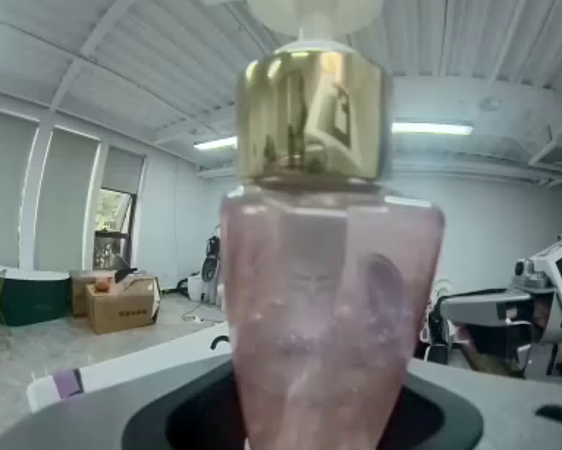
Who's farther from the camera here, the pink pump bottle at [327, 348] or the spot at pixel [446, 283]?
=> I think the spot at pixel [446, 283].
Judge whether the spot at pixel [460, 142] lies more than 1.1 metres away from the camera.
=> yes
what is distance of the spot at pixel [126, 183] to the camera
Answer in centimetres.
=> The spot at pixel [126, 183] sits about 364.6 centimetres away.
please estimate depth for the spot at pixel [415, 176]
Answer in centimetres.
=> Looks like 314.0 centimetres.
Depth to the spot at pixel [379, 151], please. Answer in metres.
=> The spot at pixel [379, 151] sits about 0.080 metres away.
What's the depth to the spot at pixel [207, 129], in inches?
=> 131.8 inches, roughly.
